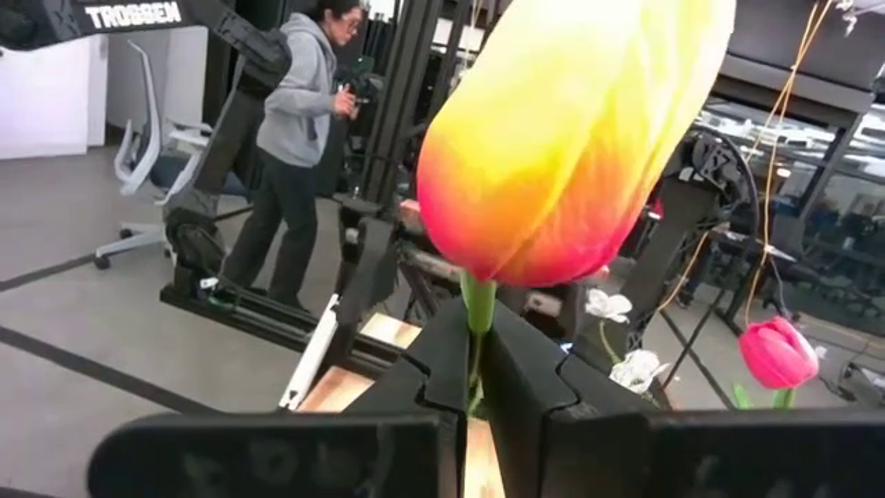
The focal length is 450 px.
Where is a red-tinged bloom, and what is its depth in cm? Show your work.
Location: (567, 125)
Opposite edges: (473, 65), (660, 172)
Apparent size = sqrt((660 - 473)^2 + (172 - 65)^2) = 215 px
Real size ≈ 4.0 cm
Depth = focal length * real size / apparent size = 450 * 4.0 / 215 = 8.4 cm
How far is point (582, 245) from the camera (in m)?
0.085
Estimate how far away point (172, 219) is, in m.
0.619
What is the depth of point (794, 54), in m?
3.872
